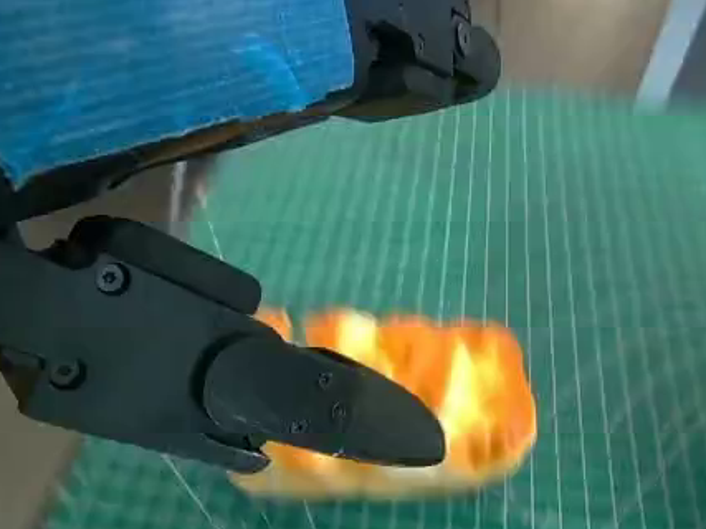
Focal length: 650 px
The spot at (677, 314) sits 28.2 centimeters from the camera.
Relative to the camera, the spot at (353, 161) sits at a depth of 35.1 centimeters.
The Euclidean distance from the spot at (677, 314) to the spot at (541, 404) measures 8.3 centimeters.
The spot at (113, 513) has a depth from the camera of 21.9 centimeters.
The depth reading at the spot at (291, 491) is 21.5 centimeters.
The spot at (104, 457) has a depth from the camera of 23.3 centimeters.
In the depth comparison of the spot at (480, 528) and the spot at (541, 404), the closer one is the spot at (480, 528).
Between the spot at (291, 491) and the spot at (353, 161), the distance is 19.0 centimeters.
